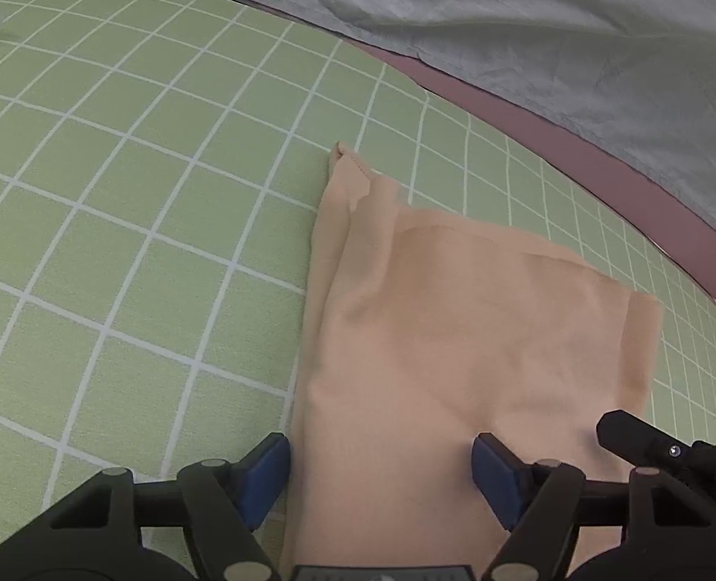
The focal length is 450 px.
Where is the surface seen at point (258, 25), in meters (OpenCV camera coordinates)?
(-0.072, -0.191, 0.279)

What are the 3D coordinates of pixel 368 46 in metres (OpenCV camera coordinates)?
(0.006, -0.189, 0.312)

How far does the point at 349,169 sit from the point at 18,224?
0.526 ft

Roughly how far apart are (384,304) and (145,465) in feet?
0.35

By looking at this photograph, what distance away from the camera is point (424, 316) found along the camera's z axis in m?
0.18

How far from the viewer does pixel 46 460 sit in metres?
0.12

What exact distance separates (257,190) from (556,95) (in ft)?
0.89

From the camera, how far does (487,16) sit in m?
0.28

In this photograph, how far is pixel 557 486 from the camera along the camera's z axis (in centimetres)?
8.3

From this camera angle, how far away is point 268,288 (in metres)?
0.19

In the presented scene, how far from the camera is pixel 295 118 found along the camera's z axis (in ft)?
0.81

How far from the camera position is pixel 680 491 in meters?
0.07

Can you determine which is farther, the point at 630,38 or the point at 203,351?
the point at 630,38

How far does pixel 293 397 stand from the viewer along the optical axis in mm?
170

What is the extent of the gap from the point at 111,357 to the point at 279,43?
23.8 centimetres

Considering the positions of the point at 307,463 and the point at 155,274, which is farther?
the point at 155,274

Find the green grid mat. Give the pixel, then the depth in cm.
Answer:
[79,210], 16.6 cm

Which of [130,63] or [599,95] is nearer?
[130,63]

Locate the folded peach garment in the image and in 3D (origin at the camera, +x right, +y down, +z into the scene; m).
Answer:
[461,331], at (0.041, 0.016, 0.178)
